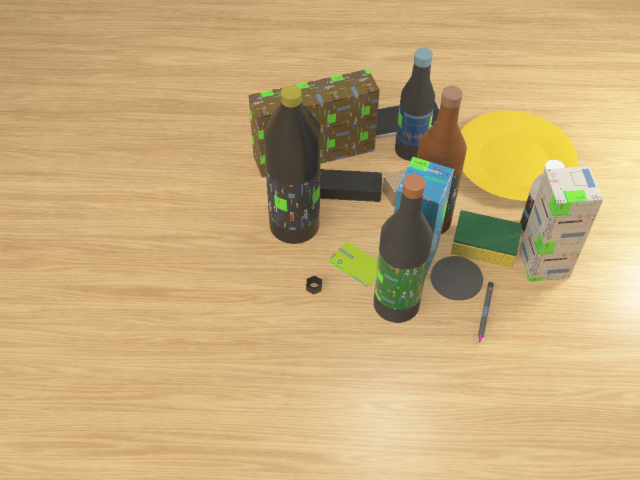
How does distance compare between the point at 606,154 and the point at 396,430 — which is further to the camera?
the point at 606,154

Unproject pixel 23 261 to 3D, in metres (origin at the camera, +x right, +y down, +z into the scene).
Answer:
(-0.500, 0.036, 1.426)

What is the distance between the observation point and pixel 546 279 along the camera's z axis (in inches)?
55.43

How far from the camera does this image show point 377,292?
1.330 meters

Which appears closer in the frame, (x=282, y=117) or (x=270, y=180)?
(x=282, y=117)

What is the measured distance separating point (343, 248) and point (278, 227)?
0.385ft

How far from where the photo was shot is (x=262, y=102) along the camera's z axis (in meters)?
1.438

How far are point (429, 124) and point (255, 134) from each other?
0.311m

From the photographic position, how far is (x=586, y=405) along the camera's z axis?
1274mm

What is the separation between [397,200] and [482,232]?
8.30 inches

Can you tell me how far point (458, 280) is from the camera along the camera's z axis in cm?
140.4

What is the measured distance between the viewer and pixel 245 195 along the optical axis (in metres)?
1.516

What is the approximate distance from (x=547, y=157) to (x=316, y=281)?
51.3 centimetres

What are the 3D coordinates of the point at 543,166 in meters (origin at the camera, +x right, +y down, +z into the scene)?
(0.412, -0.135, 1.558)

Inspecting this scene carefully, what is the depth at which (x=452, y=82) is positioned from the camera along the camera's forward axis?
169.8 centimetres

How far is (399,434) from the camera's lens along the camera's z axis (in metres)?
1.244

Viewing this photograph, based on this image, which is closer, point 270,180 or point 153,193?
point 270,180

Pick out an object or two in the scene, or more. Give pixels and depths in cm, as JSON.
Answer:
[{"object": "card", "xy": [355, 263], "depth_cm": 142.7}, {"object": "coaster", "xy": [456, 278], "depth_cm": 140.7}]
